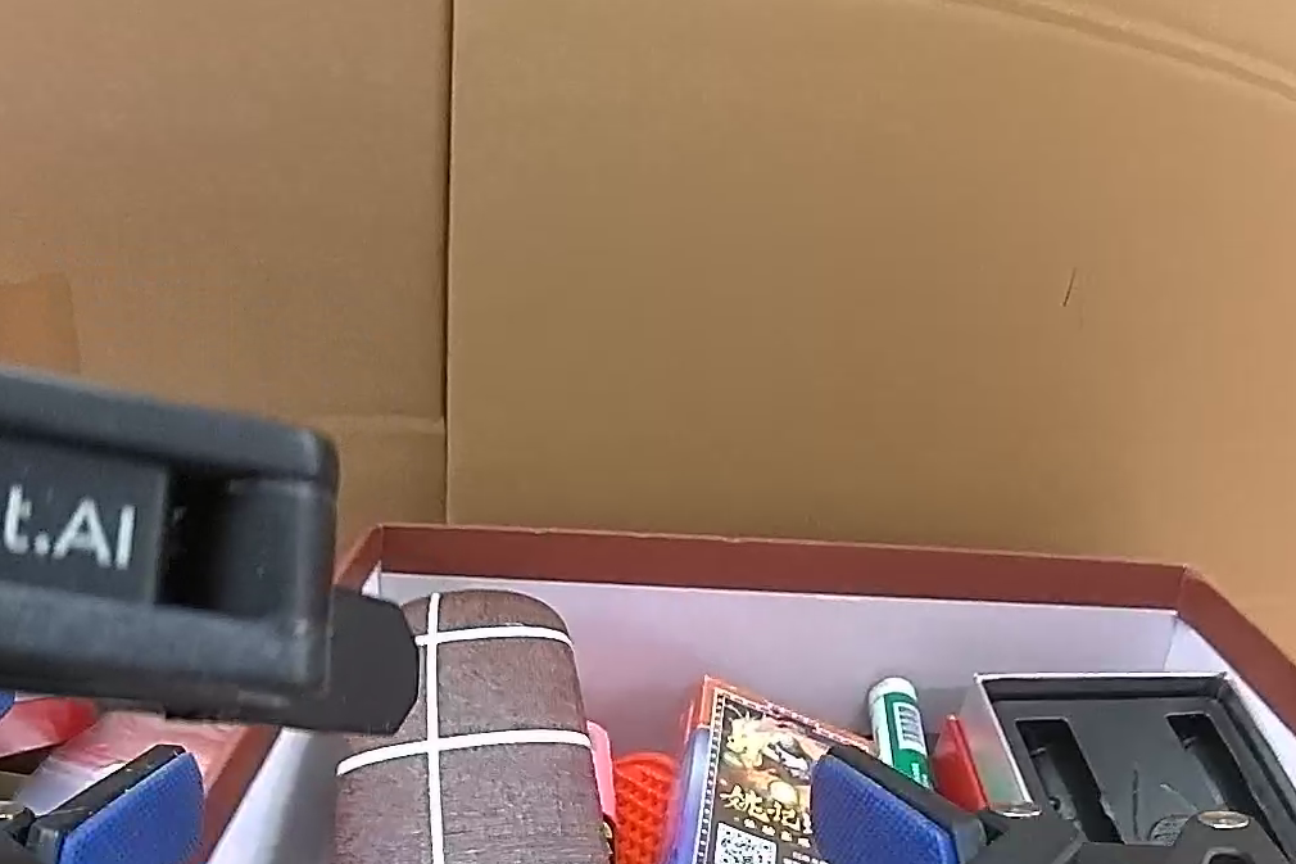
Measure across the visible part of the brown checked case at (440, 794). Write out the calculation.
True span ≈ 6.1 cm
Edges: (335, 787), (601, 806)
Apparent span = √((601 − 335)² + (806 − 787)²) = 267 px
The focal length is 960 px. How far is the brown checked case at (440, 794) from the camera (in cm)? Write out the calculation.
Distance = focal length × true span ÷ apparent span = 960 × 6.1 ÷ 267 = 21.9 cm
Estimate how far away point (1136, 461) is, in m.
0.303
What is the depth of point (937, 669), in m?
0.296
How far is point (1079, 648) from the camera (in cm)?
28.8
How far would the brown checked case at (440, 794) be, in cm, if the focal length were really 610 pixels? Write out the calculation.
Distance = focal length × true span ÷ apparent span = 610 × 6.1 ÷ 267 = 13.9 cm
